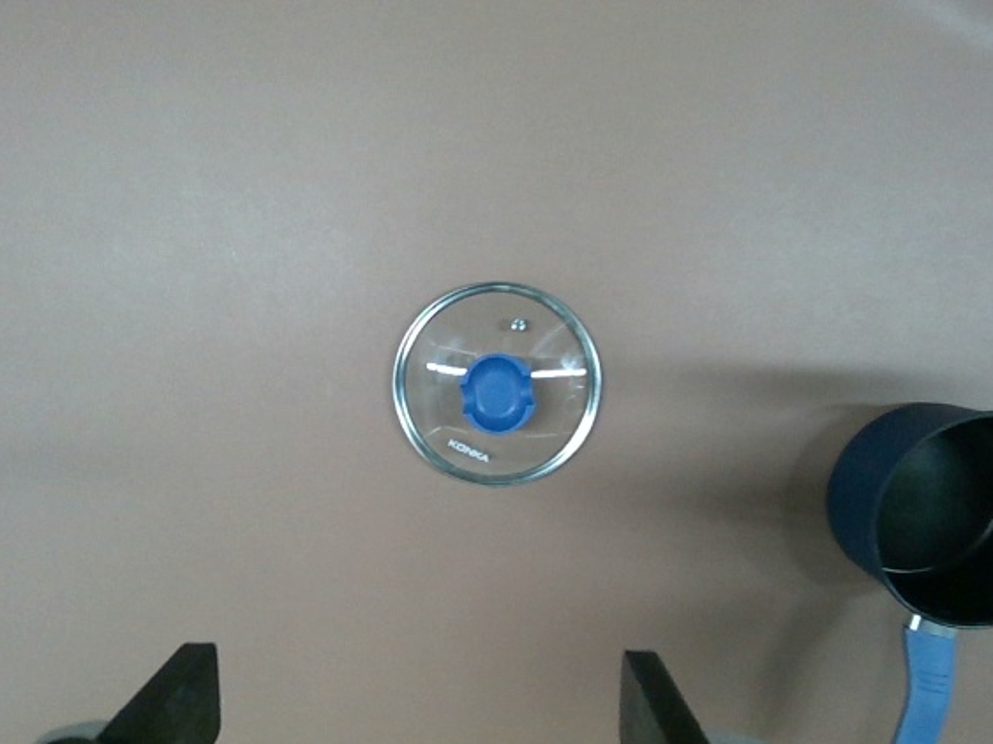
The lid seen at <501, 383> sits 37.4 cm from the gripper's fingertips.
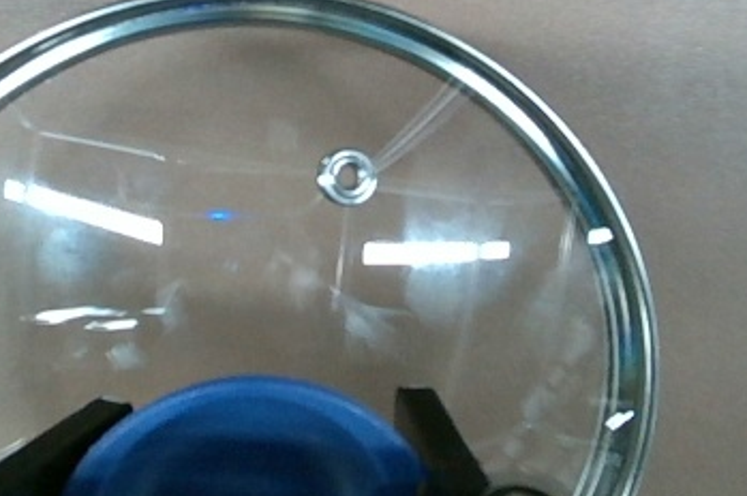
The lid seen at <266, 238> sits 6.9 cm from the gripper's fingertips.
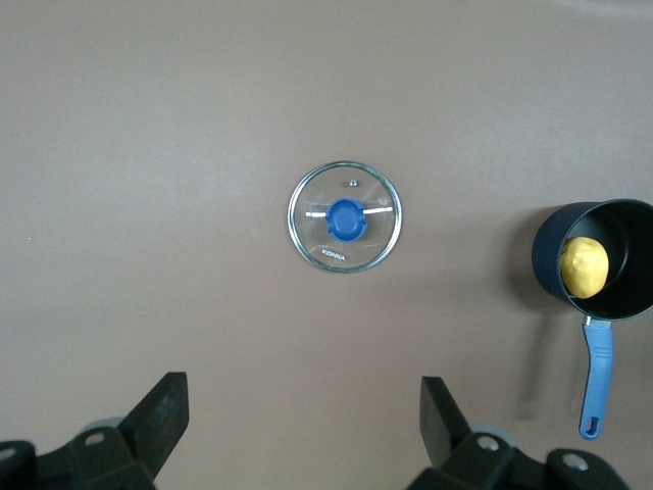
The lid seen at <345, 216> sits 40.6 cm from the gripper's fingertips.
